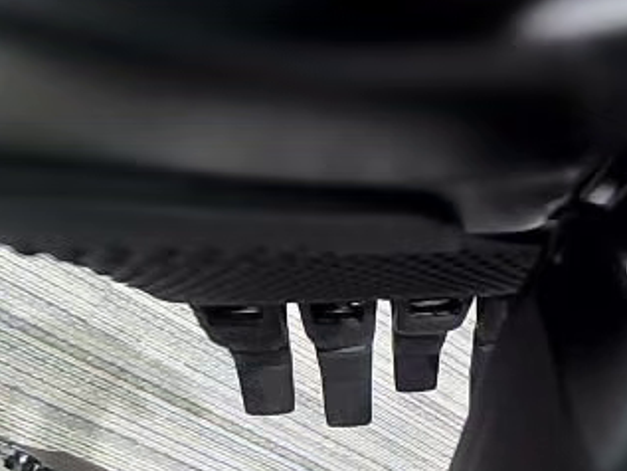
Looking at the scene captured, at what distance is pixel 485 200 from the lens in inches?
2.47

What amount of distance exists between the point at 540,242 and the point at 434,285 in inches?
0.90

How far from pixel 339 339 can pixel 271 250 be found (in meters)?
0.068

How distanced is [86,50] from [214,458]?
0.594 meters

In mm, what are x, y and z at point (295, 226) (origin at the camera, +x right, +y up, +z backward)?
(-2, 1, -73)

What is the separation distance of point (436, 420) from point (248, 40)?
2.258ft

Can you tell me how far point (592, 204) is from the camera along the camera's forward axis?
0.059 metres

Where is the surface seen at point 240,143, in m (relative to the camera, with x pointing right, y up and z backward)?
(-0.006, 0.008, -0.061)

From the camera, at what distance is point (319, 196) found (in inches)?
2.64

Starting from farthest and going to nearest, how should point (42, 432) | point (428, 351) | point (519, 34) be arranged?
1. point (42, 432)
2. point (428, 351)
3. point (519, 34)

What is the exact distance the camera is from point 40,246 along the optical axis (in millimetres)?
79

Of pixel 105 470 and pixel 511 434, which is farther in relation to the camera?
pixel 105 470

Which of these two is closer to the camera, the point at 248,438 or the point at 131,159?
the point at 131,159

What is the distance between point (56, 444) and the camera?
559 millimetres

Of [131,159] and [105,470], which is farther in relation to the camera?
[105,470]

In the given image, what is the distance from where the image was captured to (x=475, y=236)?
7.3 cm

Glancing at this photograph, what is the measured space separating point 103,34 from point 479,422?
53mm

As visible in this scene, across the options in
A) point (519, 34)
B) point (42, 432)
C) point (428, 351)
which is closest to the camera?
point (519, 34)

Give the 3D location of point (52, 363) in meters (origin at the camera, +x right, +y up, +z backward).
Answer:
(-0.228, -0.116, -0.569)

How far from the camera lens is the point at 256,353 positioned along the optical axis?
15.2 cm

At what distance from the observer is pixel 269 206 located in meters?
0.069

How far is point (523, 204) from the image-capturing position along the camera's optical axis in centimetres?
6.2
